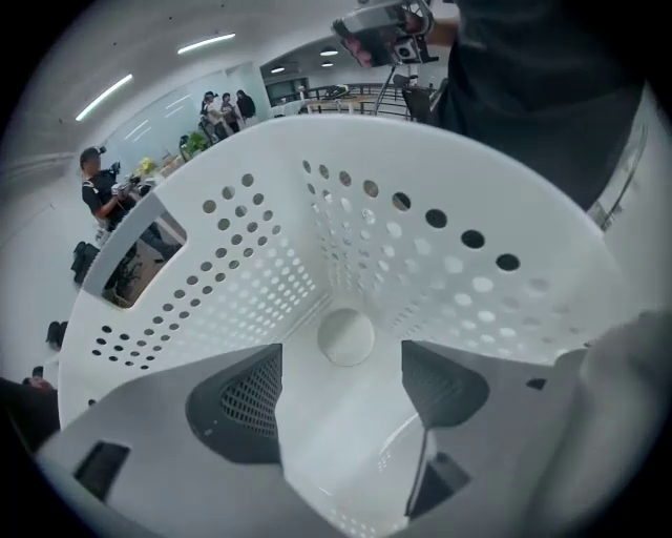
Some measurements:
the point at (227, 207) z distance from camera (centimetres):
10
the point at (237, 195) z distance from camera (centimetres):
10
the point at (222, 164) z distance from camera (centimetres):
8
